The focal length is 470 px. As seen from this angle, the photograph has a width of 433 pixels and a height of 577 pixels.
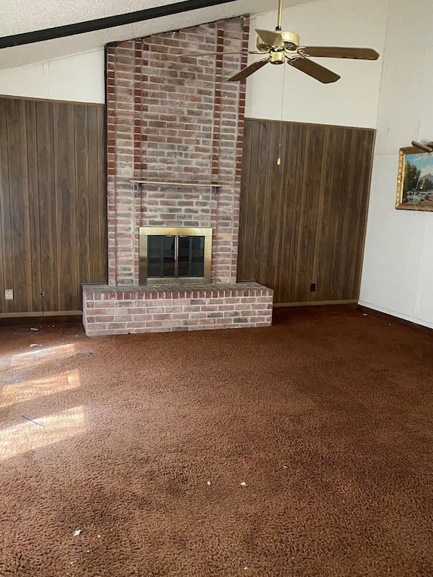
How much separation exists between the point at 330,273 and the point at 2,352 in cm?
409

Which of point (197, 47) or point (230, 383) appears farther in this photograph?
point (197, 47)

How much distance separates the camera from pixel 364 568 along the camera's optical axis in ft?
5.87

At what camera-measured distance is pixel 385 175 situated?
19.4 ft

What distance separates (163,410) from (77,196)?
9.46ft

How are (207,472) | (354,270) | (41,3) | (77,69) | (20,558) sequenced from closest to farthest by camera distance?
(20,558), (207,472), (41,3), (77,69), (354,270)

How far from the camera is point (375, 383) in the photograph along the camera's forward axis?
3664 mm

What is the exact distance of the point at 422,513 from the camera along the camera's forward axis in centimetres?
212

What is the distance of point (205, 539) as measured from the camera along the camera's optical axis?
1908mm

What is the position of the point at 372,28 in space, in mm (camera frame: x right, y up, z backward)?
(1879, 3136, -5716)

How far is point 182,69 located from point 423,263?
3404mm

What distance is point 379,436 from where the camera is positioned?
9.25ft

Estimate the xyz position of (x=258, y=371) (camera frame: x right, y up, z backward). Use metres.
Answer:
(0.35, -0.68, -3.81)

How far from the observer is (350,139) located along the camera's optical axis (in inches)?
235

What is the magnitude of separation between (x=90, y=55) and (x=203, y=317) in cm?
291

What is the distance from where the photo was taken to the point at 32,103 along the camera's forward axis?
474cm

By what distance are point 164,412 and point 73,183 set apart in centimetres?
299

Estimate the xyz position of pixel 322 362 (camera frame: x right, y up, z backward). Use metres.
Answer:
(0.93, -0.65, -4.08)

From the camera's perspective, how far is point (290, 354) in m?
4.28

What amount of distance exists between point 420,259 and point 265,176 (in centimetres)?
204

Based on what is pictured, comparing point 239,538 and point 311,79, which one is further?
point 311,79

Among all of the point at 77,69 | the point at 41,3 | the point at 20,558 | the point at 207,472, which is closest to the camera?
the point at 20,558

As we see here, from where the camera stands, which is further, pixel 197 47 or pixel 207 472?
pixel 197 47
